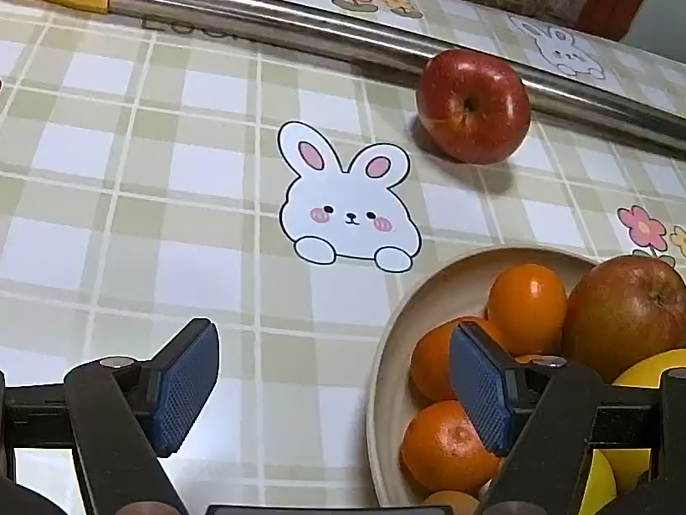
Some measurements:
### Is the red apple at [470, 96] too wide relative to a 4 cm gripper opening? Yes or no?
Yes.

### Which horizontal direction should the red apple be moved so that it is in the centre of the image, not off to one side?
left

